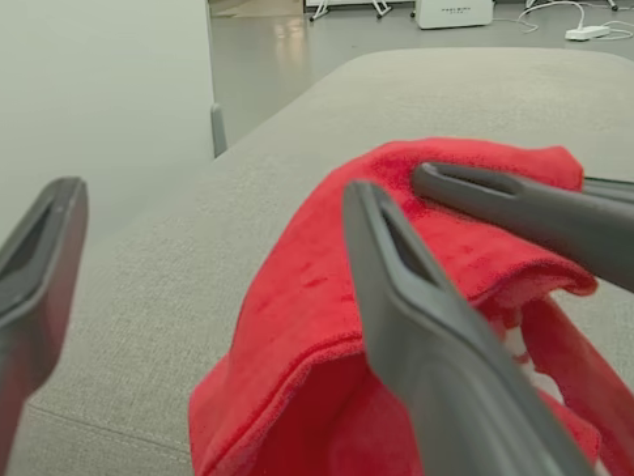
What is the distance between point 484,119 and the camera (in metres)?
0.79

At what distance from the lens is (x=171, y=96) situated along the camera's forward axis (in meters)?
1.23

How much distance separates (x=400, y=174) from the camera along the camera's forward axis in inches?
8.01

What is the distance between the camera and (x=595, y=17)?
3.43 metres

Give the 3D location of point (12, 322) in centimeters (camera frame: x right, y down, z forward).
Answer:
(-3.6, 1.0, 7.3)

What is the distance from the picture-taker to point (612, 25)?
10.626ft

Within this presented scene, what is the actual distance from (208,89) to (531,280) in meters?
1.28

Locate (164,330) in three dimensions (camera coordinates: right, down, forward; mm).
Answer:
(-104, 64, 439)

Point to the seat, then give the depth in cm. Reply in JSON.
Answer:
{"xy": [496, 94], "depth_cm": 89.2}

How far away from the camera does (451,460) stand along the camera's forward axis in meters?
0.08

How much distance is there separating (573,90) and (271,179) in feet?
1.54

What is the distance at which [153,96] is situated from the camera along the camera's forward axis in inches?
45.52

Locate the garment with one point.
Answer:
[311,341]

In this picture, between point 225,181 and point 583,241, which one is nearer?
point 583,241

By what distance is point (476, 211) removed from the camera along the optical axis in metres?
0.19

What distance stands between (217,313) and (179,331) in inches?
1.16

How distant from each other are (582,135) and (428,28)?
3025 millimetres
